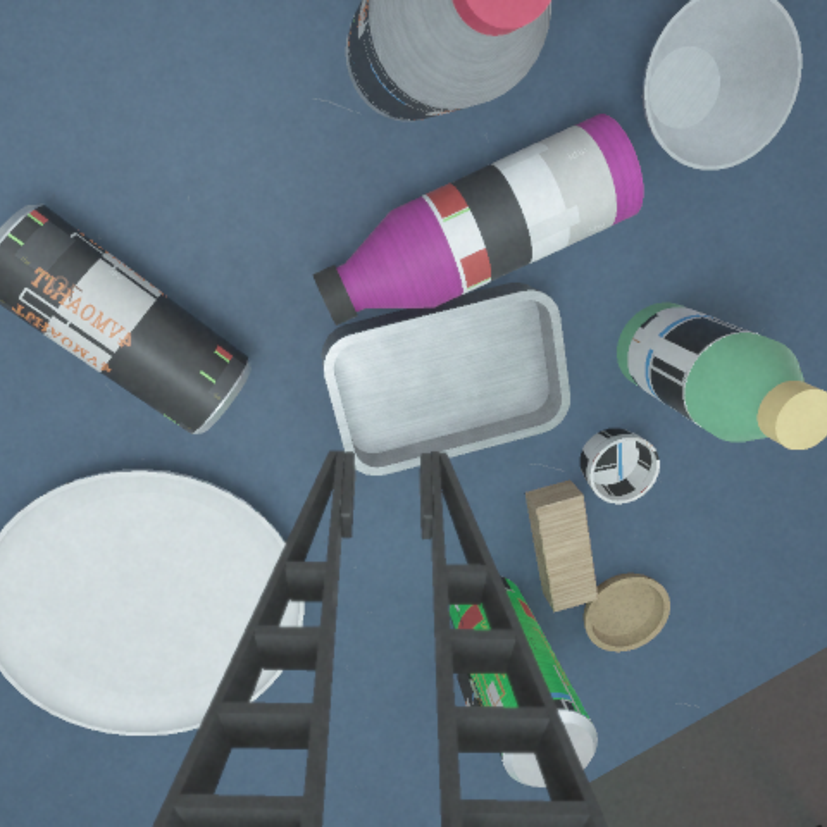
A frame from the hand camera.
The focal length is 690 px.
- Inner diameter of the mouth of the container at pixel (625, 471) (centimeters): 4.3 centimeters
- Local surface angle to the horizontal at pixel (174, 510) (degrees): 0 deg
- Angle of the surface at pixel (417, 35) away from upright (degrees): 29 deg
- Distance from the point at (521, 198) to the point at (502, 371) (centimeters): 11.6 centimeters
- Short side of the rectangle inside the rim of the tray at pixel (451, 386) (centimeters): 7.8 centimeters
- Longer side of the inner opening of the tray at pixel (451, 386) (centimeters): 12.8 centimeters
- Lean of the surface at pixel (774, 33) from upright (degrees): 24 deg
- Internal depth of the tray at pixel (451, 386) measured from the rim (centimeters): 2.1 centimeters
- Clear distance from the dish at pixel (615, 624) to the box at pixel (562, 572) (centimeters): 0.7 centimeters
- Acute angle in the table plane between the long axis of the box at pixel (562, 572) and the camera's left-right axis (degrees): 77 deg
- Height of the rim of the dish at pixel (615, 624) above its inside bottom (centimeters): 0.9 centimeters
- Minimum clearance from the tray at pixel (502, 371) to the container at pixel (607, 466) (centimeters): 3.8 centimeters
